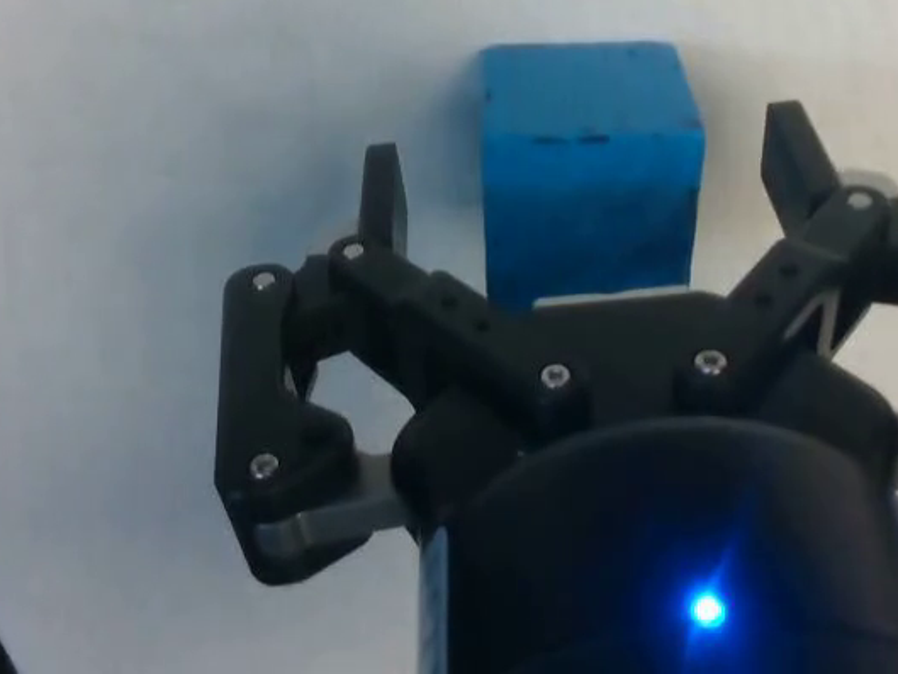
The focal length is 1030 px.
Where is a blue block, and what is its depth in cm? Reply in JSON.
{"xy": [589, 167], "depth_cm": 21.8}
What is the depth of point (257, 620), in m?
0.410
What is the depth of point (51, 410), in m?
0.350
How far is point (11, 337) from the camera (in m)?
0.333
